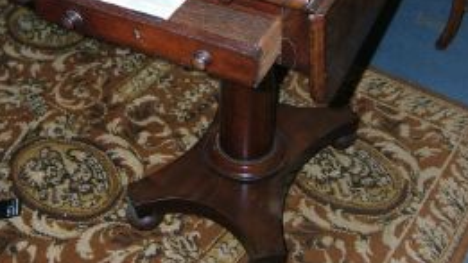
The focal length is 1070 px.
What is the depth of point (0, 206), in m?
2.149
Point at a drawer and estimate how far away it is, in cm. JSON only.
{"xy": [171, 36], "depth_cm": 150.5}
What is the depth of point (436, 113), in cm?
244.3
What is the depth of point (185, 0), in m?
1.560
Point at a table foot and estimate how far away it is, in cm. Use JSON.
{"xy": [242, 194], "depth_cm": 209.4}
